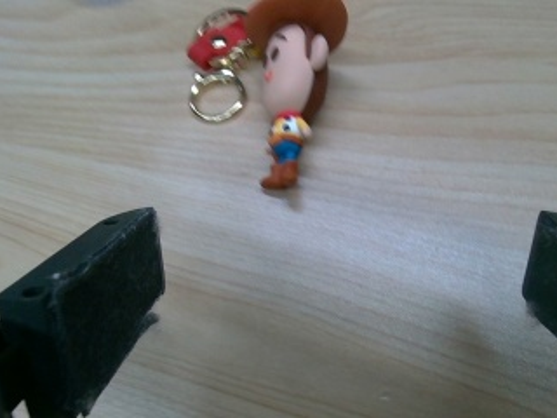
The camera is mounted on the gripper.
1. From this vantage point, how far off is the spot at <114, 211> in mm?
141
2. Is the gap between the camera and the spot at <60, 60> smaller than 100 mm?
no
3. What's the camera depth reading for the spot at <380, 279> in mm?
116
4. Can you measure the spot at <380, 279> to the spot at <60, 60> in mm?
175
